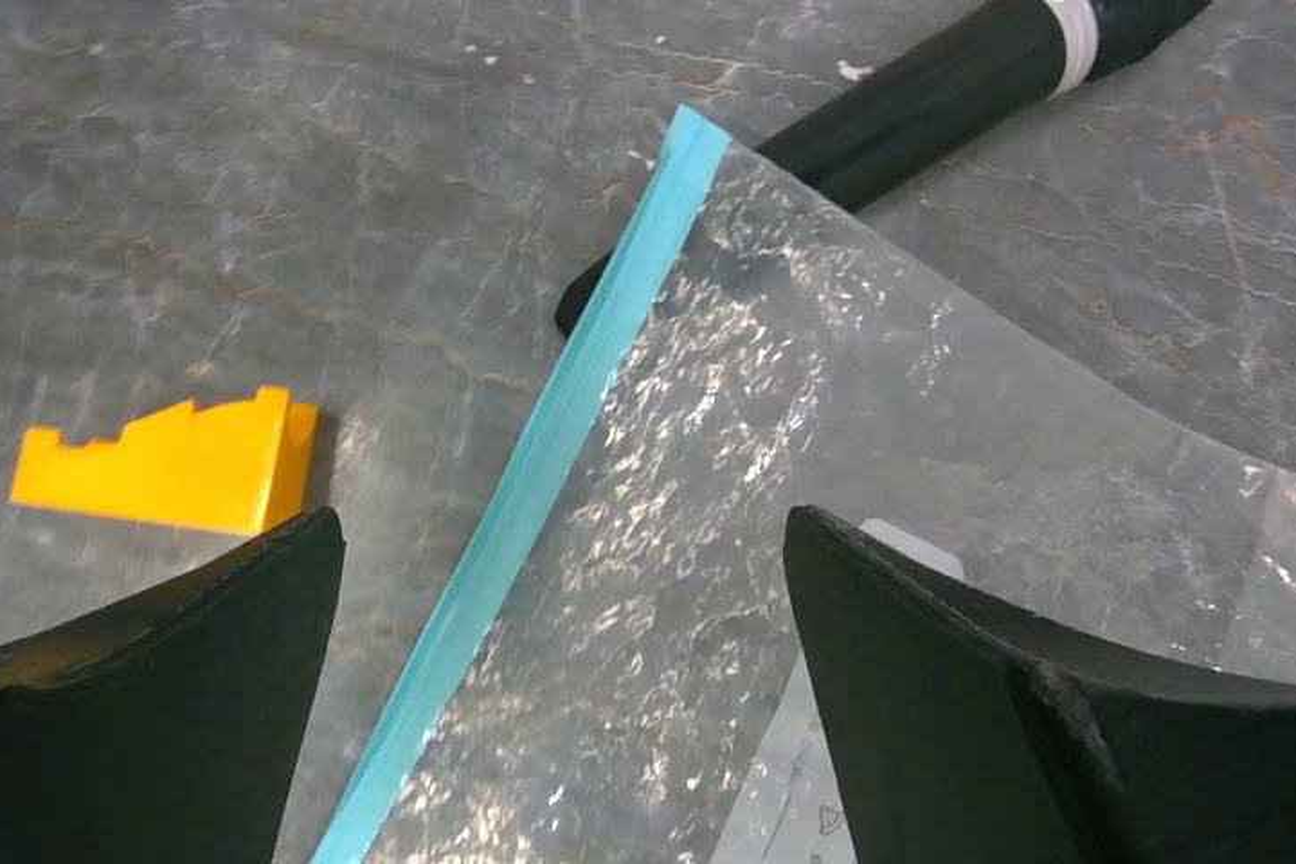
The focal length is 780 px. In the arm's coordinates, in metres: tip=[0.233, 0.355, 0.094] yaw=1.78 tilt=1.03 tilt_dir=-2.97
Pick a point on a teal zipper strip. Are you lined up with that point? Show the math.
Teal zipper strip: pixel (566, 413)
Where the gripper would land if lowered vertically: (548, 531)
Error right in the picture ≈ 0.005 m
Error up in the picture ≈ 0.032 m
Picture right, in the arm's axes = (cos(yaw), sin(yaw)) = (cos(1.78), sin(1.78)) = (-0.208, 0.978)
Picture up, in the arm's axes = (-sin(yaw), cos(yaw)) = (-0.978, -0.208)
Move = error right × picture right + error up × picture up = 0.005 × (-0.208, 0.978) + 0.032 × (-0.978, -0.208) = (-0.032, -0.002) m
Goal = tip + move = (0.233, 0.355) + (-0.032, -0.002) = (0.201, 0.353) m
Length of the move = √((-0.032)² + (-0.002)²) = 0.032 m
Lined up (within 0.02 m)? 0.032 ≥ 0.02, so no
